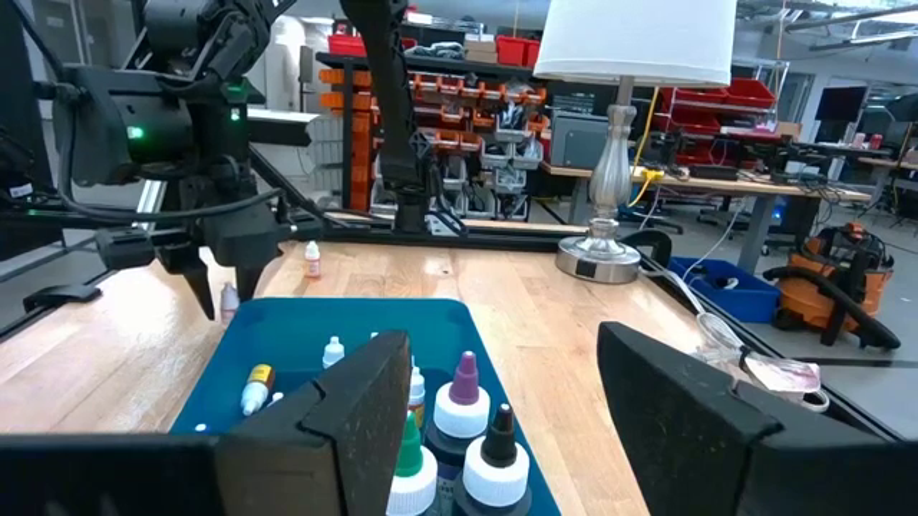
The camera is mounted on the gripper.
The lateral move that lines the hand up with the small bottle at x=260, y=384 is 0.163 metres left.
The gripper, to aim squarely at the white cap at x=495, y=485, must move in the image down.
